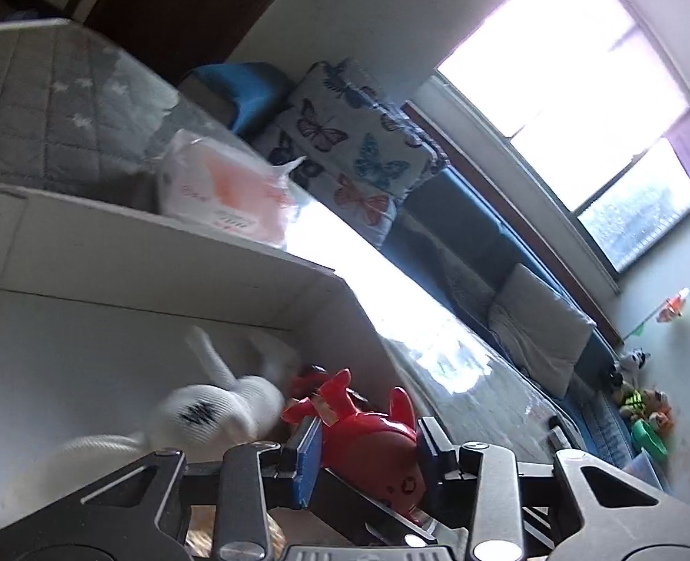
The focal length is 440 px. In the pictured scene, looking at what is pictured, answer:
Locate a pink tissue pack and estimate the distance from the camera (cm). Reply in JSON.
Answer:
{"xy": [224, 190], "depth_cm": 34.2}

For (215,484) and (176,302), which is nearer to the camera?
(215,484)

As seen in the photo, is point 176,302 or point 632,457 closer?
point 176,302

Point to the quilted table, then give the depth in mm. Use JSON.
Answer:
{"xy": [43, 102], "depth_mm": 325}

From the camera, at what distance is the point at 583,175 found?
2589mm

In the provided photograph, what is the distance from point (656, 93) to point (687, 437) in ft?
7.184

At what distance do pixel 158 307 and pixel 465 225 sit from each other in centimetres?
181.5

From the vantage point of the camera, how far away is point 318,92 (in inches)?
60.74

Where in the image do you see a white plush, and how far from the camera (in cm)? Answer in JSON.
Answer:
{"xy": [214, 409], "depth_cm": 18.8}

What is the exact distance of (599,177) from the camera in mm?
2576

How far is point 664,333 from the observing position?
2.183m

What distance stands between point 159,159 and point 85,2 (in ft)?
7.377

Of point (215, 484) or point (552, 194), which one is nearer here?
point (215, 484)

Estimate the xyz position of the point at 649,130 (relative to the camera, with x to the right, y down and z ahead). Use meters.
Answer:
(2.051, -1.087, 2.337)

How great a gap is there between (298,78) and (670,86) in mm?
2438

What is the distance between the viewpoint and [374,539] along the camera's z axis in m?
0.119

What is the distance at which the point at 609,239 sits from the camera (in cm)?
276.3

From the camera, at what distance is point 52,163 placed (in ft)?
0.947

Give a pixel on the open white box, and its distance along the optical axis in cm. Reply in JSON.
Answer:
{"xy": [130, 236], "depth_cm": 21.4}

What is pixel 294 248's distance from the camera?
1.548 feet

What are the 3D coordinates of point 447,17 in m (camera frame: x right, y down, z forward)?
(0.435, -1.185, 1.661)
